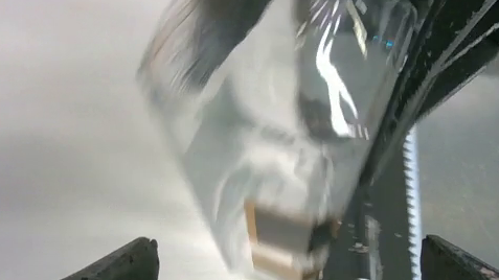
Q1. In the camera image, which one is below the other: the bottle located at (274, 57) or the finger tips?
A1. the finger tips

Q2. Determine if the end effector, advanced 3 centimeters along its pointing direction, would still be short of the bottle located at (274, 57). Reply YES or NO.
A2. NO

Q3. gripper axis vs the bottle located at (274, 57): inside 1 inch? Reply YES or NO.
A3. NO

